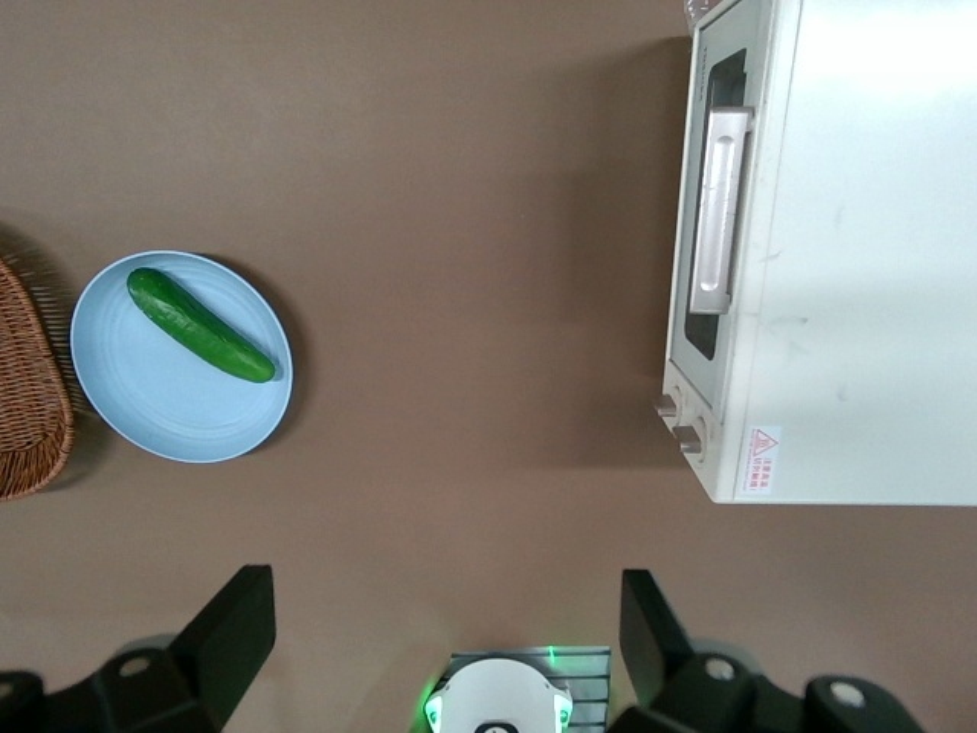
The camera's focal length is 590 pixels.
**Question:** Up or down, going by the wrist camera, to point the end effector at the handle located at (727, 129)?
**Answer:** Up

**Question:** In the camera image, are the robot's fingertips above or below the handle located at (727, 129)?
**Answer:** Below

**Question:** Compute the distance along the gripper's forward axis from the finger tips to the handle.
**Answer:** Approx. 24.2 cm

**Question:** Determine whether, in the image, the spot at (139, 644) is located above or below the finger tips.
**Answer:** Below

